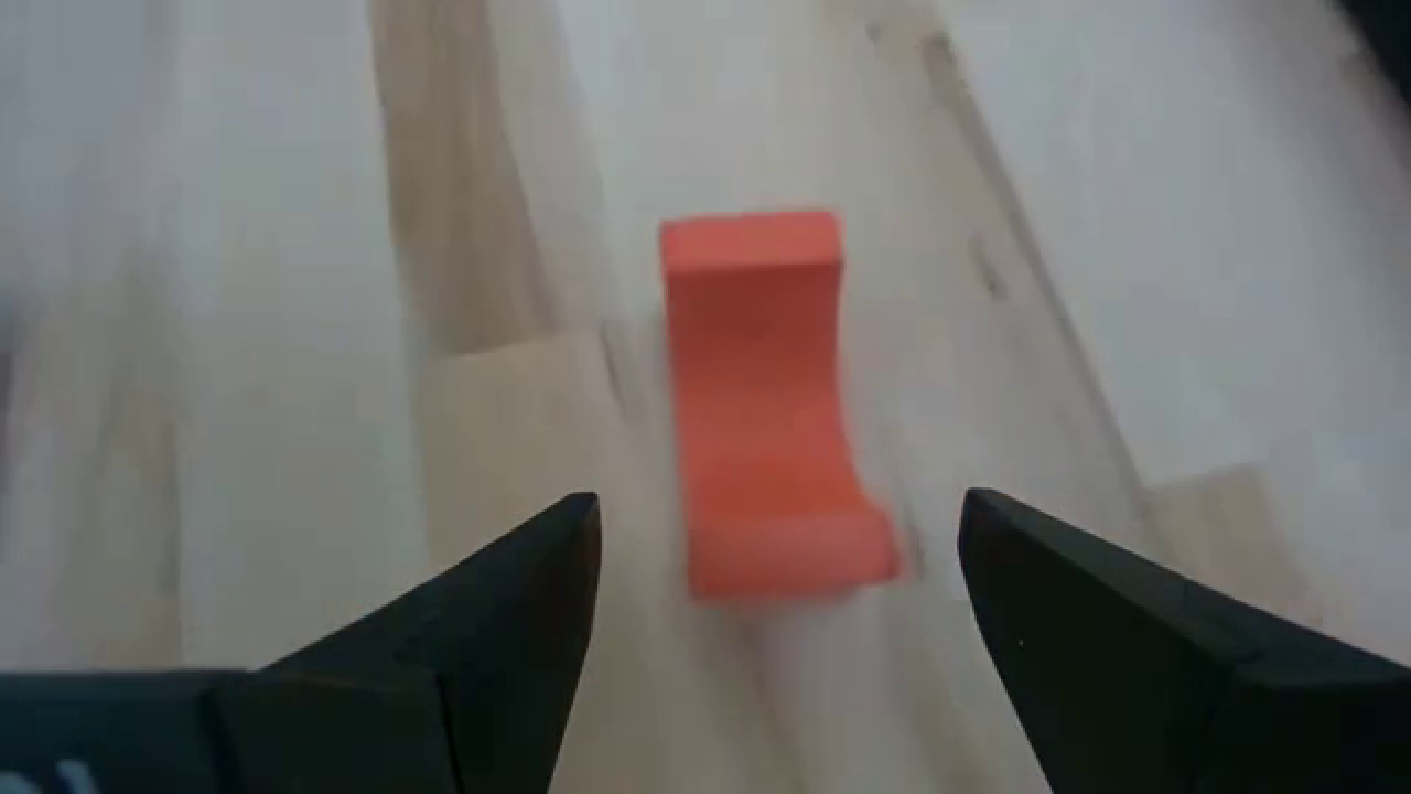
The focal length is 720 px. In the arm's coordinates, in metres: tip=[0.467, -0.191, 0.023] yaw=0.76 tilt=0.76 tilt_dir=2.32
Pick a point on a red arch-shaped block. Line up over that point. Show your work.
Red arch-shaped block: at (759, 398)
Spot straight below the gripper: (784, 521)
Offset right in the picture ≈ -0.003 m
Offset up in the picture ≈ 0.021 m
Picture right, in the arm's axes = (cos(yaw), sin(yaw)) = (cos(0.76), sin(0.76)) = (0.725, 0.689)
Picture up, in the arm's axes = (-sin(yaw), cos(yaw)) = (-0.689, 0.725)
Move = offset right * picture right + offset up * picture up = -0.003 * (0.725, 0.689) + 0.021 * (-0.689, 0.725) = (-0.017, 0.013) m
Goal = tip + move = (0.467, -0.191) + (-0.017, 0.013) = (0.450, -0.178) m
Length of the move = sqrt((-0.017)^2 + 0.013^2) = 0.021 m
Already lined up (within 0.02 m)? 0.021 >= 0.02, so no
